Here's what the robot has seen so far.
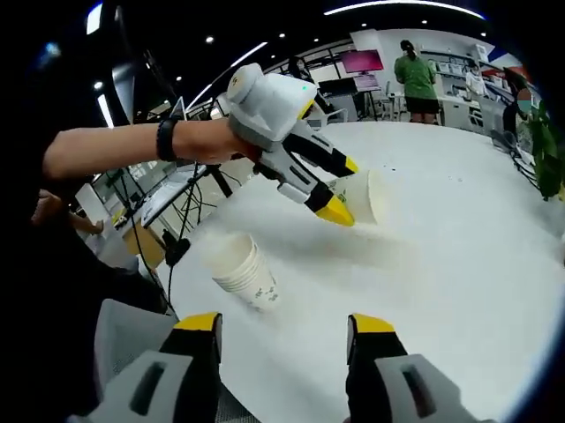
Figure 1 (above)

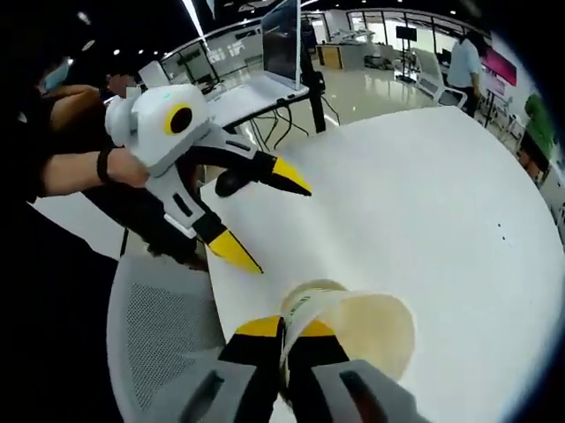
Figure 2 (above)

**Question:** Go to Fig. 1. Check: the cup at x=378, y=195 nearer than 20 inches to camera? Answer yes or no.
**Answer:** Yes.

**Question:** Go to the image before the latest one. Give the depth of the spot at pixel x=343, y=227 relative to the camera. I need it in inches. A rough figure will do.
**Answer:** Roughly 14 inches.

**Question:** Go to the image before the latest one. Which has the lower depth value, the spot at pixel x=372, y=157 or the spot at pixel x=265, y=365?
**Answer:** The spot at pixel x=265, y=365 is closest.

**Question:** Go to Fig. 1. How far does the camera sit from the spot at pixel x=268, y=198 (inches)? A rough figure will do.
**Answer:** It's 21 inches away.

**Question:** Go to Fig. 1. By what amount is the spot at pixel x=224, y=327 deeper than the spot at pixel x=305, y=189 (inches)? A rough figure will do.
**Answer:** The spot at pixel x=224, y=327 is 3 inches farther back.

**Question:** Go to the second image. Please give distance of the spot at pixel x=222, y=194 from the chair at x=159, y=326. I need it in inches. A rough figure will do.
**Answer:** Close to 12 inches.

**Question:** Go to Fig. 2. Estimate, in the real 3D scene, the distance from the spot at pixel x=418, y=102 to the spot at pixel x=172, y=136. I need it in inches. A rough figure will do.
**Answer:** I'd say 126 inches.

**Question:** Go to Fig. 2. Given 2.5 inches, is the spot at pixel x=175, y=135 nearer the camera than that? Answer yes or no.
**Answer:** No.

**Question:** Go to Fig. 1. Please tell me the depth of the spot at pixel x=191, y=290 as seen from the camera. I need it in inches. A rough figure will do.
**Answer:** Looks like 14 inches.

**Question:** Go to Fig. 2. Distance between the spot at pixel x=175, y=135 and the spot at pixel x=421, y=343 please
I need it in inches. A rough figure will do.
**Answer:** I'd say 15 inches.

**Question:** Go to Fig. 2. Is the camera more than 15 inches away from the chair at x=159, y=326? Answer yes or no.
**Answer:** No.

